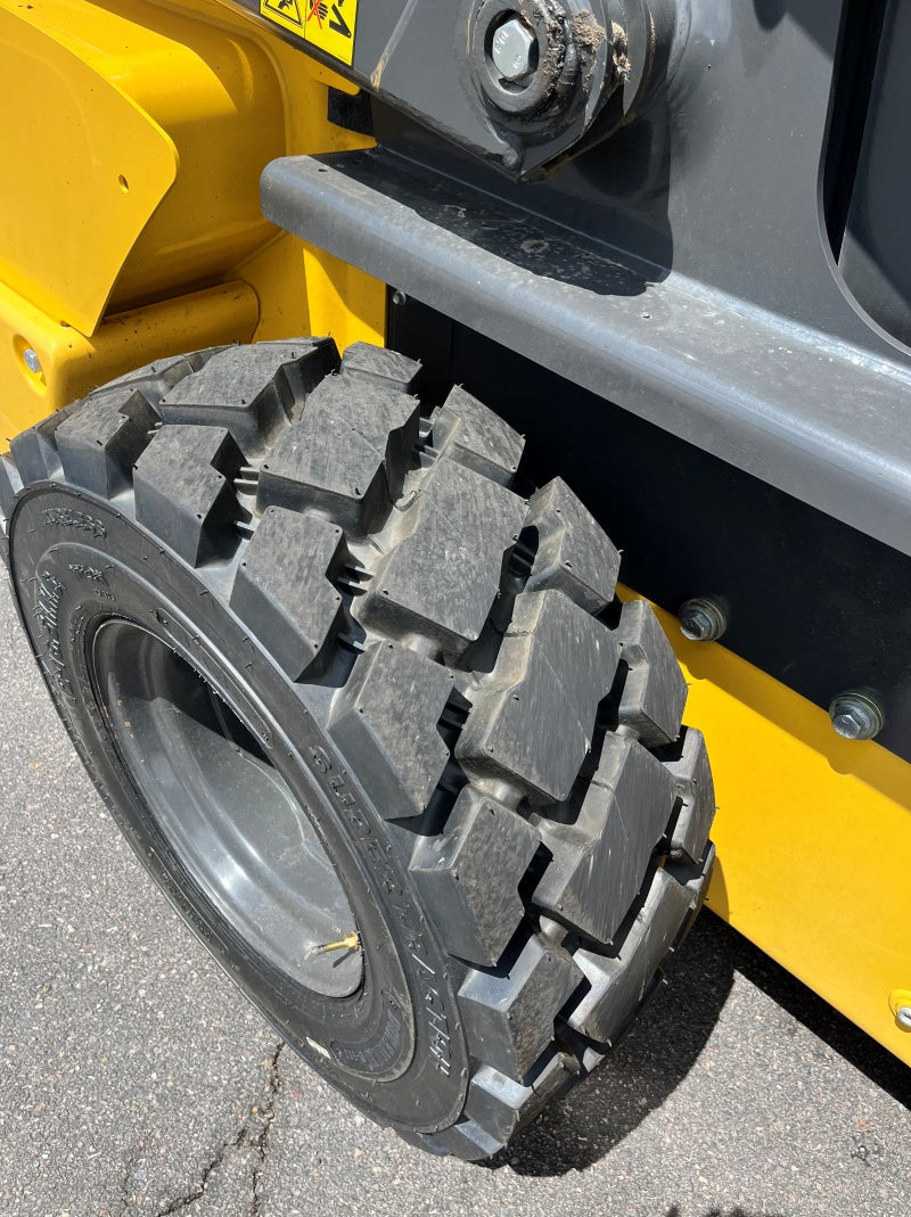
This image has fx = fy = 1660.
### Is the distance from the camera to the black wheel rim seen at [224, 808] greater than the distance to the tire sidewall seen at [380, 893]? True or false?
true

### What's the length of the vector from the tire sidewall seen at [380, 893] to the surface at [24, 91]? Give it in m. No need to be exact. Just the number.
0.7

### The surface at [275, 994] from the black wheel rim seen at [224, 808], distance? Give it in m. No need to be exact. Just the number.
0.2

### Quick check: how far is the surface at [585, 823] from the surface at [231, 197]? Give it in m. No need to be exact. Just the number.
0.6

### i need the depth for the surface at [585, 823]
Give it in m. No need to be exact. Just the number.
1.2

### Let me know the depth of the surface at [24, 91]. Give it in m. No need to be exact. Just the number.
1.4

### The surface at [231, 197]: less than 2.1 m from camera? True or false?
true

